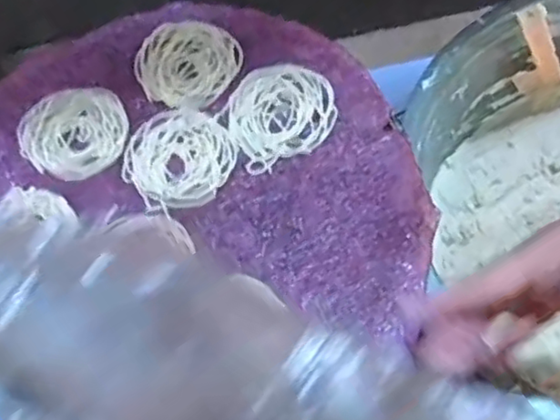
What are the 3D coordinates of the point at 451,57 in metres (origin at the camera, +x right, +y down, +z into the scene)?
(0.147, -0.130, 0.561)

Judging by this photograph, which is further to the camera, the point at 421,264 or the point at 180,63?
the point at 180,63

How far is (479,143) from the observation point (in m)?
0.675

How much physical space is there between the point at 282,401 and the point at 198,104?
13.72 inches

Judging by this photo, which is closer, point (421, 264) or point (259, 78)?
point (421, 264)

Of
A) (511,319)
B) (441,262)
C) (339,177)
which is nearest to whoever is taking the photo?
(511,319)

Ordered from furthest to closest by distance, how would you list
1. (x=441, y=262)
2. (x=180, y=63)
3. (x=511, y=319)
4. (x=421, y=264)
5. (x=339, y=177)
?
1. (x=441, y=262)
2. (x=180, y=63)
3. (x=339, y=177)
4. (x=421, y=264)
5. (x=511, y=319)

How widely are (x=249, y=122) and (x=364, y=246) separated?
133 mm

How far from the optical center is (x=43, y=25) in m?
0.721

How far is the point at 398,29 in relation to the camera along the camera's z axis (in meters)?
0.766

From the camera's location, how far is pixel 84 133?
508mm

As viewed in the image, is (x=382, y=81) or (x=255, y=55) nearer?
(x=255, y=55)

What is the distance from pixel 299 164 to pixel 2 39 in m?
0.418

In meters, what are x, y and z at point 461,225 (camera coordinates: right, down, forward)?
(0.174, 0.015, 0.622)

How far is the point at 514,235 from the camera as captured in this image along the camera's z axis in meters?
0.616

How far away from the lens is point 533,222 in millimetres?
621

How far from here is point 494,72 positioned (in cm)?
62.4

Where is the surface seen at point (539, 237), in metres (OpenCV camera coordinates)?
(0.123, 0.013, 0.305)

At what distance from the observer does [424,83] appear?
0.554 metres

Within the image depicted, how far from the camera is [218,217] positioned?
1.546 feet

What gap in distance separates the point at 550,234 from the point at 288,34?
0.958ft

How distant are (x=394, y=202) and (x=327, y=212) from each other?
0.048m
